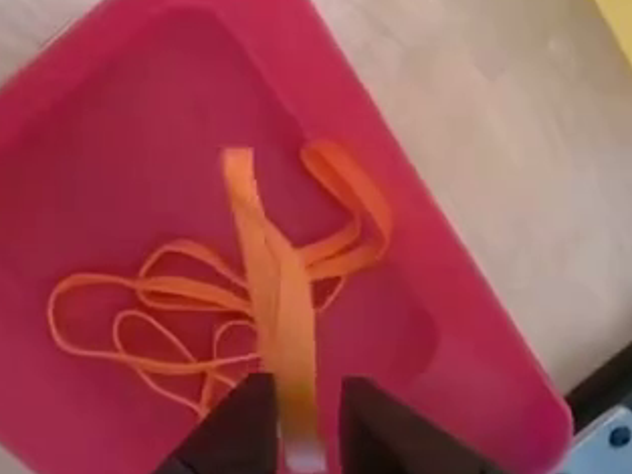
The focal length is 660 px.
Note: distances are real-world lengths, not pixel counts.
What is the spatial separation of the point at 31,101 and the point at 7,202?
33 mm

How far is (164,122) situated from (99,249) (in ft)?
0.155

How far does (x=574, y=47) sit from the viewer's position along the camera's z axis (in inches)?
9.61

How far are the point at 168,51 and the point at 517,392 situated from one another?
0.157 metres

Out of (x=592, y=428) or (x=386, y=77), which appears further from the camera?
(x=592, y=428)

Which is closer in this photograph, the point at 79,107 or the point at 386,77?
the point at 79,107

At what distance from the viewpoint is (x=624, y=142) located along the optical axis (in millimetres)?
261

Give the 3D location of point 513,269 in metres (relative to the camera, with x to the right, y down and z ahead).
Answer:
(0.076, 0.013, 0.264)

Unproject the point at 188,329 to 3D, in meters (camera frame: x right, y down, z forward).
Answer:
(-0.045, 0.033, 0.228)

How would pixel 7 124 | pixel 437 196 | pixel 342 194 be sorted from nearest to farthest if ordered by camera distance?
1. pixel 7 124
2. pixel 342 194
3. pixel 437 196

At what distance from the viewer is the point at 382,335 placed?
25.2 centimetres

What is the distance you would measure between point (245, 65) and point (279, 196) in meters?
0.044

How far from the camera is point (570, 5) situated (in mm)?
239

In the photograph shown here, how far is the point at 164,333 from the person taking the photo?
22.6 centimetres

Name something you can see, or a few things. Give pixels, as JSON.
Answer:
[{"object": "orange rubber band", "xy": [273, 315]}]

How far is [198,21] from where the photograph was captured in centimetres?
20.5

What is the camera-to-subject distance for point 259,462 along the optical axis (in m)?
0.071

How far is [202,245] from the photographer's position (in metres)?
0.223
